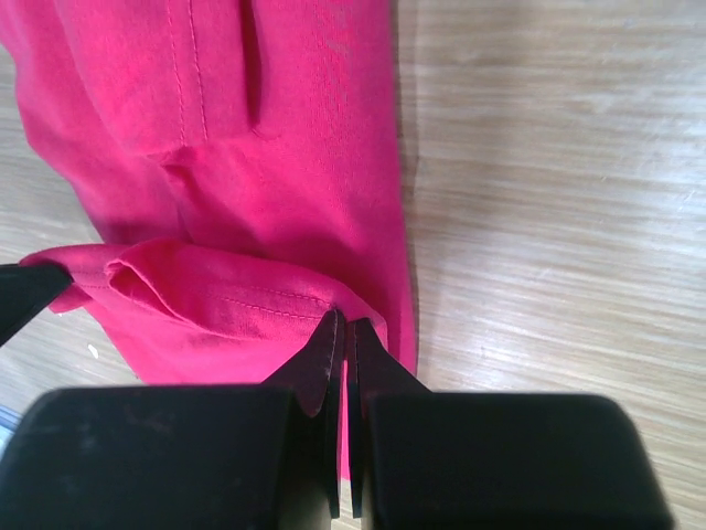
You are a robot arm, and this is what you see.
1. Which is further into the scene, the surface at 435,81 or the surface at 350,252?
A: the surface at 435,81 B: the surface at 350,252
B
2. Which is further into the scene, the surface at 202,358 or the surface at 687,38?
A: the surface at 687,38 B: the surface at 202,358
B
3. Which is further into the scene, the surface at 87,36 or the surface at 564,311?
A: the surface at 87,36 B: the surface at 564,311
B
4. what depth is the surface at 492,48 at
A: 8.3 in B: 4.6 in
B
